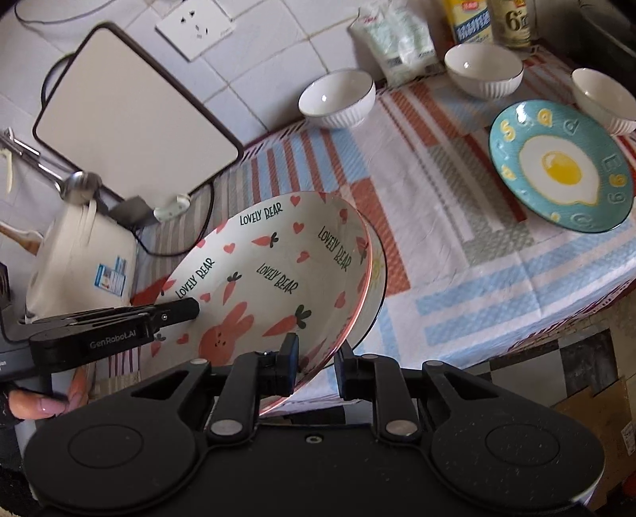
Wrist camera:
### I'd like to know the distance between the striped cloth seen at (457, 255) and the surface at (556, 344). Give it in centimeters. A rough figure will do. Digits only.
85

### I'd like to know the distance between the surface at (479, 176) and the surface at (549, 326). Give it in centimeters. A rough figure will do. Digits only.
18

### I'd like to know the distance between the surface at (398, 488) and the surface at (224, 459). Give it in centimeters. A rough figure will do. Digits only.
3

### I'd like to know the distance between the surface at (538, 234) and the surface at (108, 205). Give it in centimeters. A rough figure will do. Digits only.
75

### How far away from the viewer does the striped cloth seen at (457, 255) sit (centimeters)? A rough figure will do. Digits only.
28

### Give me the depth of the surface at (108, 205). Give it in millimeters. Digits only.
522

